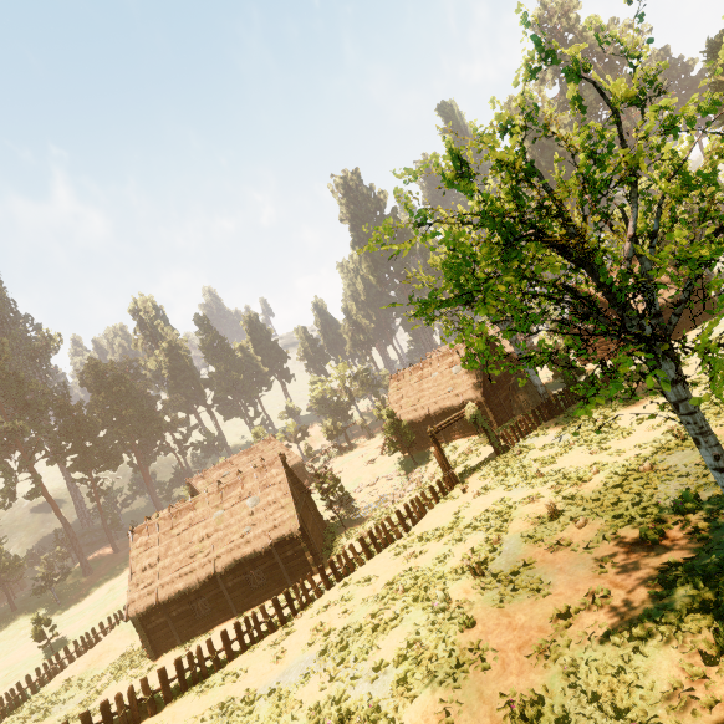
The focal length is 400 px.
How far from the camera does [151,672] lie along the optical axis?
77.2ft

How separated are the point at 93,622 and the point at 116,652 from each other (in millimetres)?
9528

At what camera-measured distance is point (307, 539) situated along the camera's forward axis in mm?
26376

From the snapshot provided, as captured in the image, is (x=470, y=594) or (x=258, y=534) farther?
(x=258, y=534)

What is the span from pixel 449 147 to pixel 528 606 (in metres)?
11.4

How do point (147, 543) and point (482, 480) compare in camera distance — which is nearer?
point (482, 480)

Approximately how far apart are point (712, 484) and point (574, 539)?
409 cm

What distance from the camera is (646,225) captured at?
9437 mm

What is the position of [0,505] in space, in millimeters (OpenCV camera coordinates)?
(-43751, 17462, 46648)

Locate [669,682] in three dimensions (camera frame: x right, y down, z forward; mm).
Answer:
(5242, 5476, 6867)

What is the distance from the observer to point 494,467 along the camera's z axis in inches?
901

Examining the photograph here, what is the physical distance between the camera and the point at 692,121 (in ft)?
13.6

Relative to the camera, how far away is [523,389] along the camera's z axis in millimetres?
32488

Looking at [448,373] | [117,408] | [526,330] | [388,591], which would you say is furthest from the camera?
[117,408]

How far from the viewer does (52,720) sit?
2284 centimetres

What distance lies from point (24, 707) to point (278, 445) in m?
32.2

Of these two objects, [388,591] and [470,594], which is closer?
[470,594]

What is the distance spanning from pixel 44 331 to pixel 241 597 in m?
68.1

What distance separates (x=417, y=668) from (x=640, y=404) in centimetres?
1907

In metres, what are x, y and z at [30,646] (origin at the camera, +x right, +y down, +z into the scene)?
(-32.32, 27.76, 37.46)

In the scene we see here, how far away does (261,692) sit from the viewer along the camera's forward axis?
13.5 m

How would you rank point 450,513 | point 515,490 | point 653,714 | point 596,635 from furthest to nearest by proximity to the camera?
point 450,513 → point 515,490 → point 596,635 → point 653,714

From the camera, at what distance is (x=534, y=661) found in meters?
9.10
